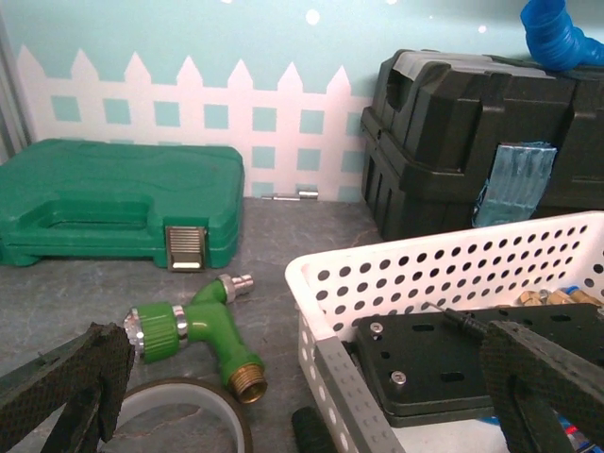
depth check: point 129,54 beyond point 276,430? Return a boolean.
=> true
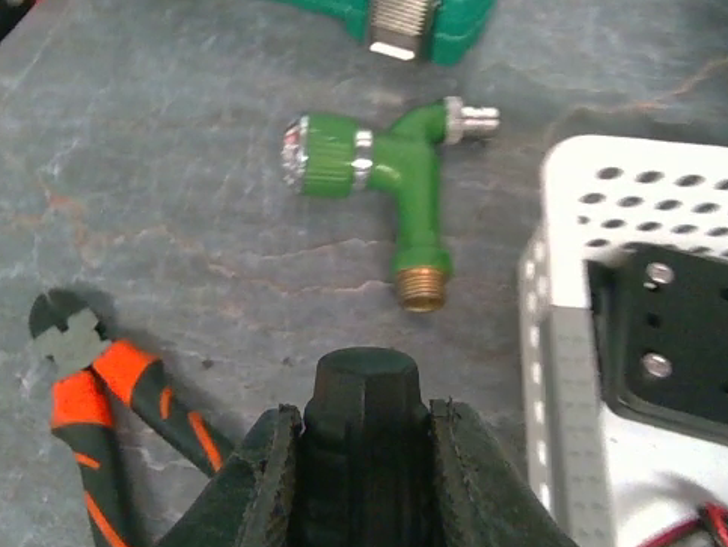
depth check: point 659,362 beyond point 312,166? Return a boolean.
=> false
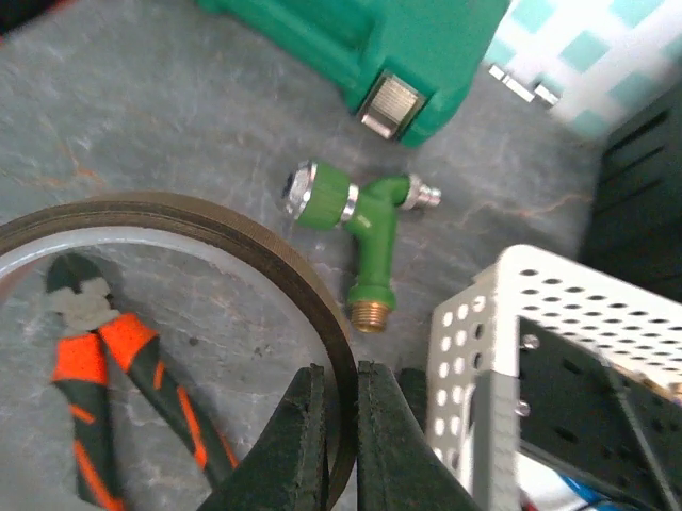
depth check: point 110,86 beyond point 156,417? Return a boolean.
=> true
